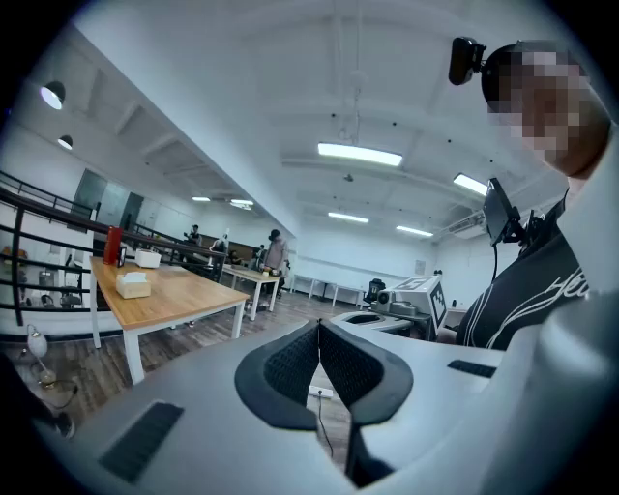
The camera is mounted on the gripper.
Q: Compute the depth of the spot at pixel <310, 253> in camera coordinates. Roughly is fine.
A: Roughly 5.6 m.
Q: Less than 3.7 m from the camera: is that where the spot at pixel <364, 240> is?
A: No.
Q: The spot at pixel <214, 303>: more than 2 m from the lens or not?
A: No.
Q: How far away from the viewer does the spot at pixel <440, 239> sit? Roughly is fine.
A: Roughly 5.0 m.
